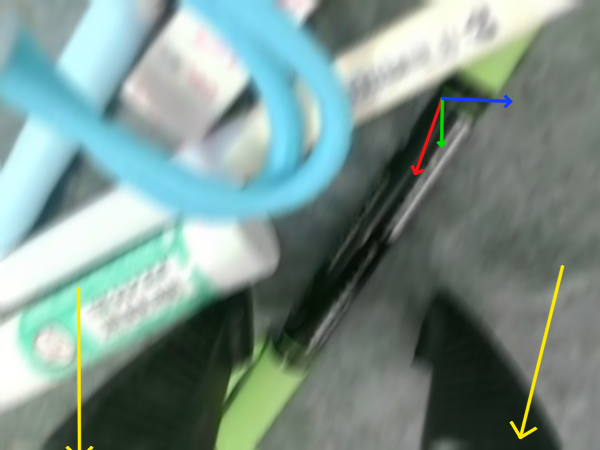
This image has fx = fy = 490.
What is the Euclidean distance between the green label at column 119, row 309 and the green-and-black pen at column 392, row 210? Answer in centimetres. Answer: 6.5 centimeters
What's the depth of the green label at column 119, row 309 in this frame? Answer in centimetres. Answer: 11.1 centimeters
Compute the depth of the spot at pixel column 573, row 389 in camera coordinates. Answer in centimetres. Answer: 13.6 centimeters
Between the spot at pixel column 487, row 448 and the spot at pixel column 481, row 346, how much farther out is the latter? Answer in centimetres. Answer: 2.3 centimeters
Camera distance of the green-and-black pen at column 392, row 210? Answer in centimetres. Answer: 10.8 centimeters
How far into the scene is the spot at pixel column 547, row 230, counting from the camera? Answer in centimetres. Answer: 11.4 centimeters
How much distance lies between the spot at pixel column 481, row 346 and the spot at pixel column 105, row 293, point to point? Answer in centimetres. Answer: 8.2 centimeters
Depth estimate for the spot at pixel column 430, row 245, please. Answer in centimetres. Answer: 11.7 centimeters
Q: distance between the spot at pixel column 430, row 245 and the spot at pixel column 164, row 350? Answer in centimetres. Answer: 6.4 centimeters
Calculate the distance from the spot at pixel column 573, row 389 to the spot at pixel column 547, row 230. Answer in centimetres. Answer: 5.1 centimeters
